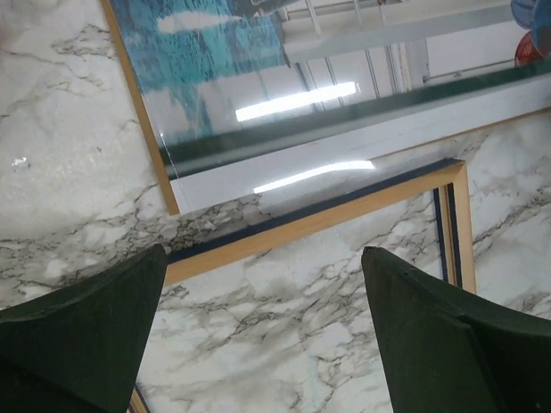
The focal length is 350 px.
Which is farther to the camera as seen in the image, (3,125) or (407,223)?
(407,223)

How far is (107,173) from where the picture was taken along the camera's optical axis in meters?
0.243

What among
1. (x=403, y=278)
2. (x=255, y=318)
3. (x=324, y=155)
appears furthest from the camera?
(x=255, y=318)

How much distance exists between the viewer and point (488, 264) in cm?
35.5

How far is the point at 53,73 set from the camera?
0.222 meters

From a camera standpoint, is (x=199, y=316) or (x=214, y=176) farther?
(x=199, y=316)

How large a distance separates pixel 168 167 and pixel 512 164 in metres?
0.318

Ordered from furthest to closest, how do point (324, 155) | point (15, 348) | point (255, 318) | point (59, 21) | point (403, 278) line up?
1. point (255, 318)
2. point (324, 155)
3. point (59, 21)
4. point (403, 278)
5. point (15, 348)

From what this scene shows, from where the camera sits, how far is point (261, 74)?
250 millimetres

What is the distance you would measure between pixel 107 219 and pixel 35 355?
19.6 cm

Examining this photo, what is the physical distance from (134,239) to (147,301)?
141 millimetres

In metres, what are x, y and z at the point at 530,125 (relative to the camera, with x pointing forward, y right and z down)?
(0.329, 0.245, -0.078)

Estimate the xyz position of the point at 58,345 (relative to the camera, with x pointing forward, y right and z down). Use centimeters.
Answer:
(7.6, -4.7, 3.0)

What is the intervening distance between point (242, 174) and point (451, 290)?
0.187 meters

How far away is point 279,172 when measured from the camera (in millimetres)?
268

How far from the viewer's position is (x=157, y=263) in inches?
5.51

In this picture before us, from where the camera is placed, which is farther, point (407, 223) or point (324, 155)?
point (407, 223)

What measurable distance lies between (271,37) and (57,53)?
13.8 cm

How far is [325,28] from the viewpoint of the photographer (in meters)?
0.255

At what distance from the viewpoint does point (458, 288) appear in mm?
96

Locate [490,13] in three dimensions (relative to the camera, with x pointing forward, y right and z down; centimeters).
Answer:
(28.6, 17.9, -16.0)

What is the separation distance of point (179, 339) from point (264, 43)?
0.238 meters

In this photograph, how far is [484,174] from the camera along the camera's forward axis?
328 millimetres
